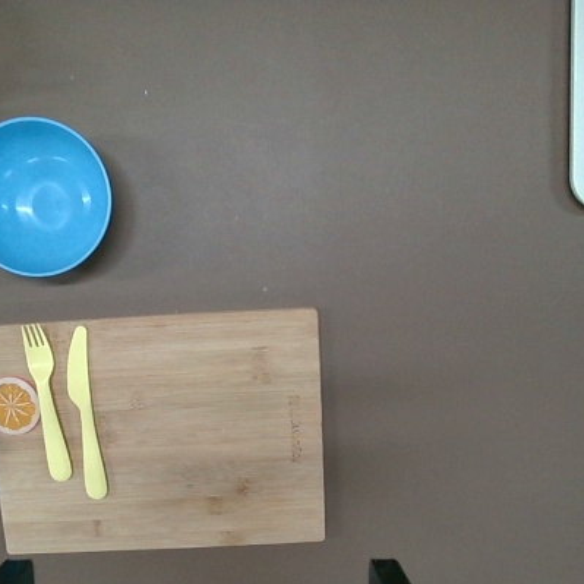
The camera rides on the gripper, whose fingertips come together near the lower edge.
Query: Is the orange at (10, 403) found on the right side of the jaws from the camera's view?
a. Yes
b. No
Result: b.
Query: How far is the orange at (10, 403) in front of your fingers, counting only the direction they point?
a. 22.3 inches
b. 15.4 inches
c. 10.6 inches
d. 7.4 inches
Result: b.
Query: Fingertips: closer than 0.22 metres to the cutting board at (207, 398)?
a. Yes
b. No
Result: b.
